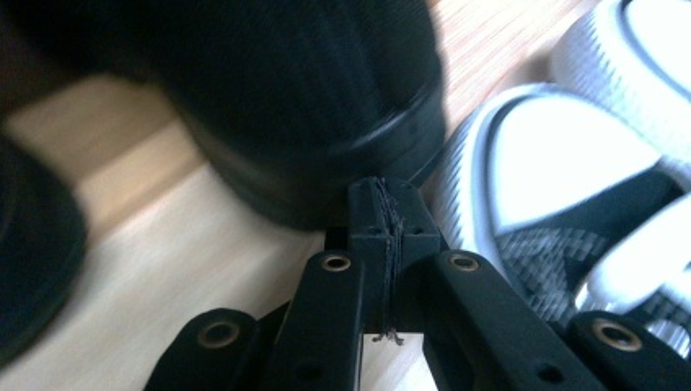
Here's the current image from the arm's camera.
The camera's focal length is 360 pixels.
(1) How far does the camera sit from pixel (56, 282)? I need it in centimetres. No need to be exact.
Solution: 11cm
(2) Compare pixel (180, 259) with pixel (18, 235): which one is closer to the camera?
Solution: pixel (18, 235)
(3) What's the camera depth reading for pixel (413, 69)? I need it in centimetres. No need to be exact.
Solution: 11cm
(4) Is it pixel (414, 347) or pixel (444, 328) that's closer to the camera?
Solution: pixel (444, 328)
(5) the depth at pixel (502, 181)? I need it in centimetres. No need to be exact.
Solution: 10cm
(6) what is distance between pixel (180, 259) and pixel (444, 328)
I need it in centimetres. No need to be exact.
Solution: 11cm
